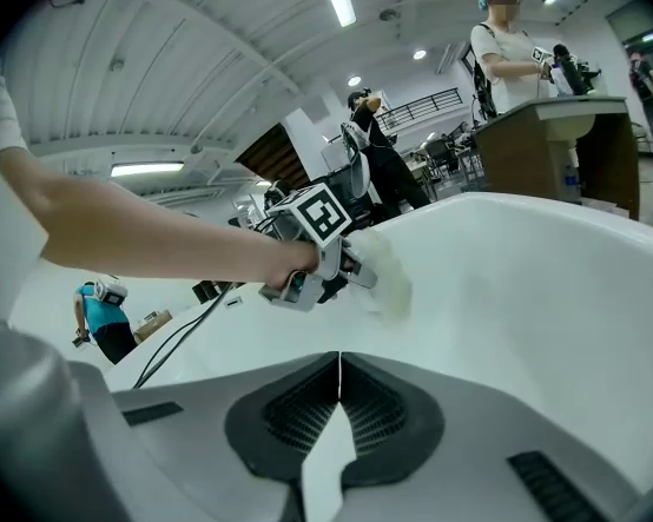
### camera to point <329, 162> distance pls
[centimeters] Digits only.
401.5

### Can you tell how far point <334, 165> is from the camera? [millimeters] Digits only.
4022

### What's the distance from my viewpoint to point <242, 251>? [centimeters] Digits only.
19.4

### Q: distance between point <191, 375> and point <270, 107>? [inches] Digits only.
142.0

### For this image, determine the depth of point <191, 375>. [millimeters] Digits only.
871

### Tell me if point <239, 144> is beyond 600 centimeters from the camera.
no

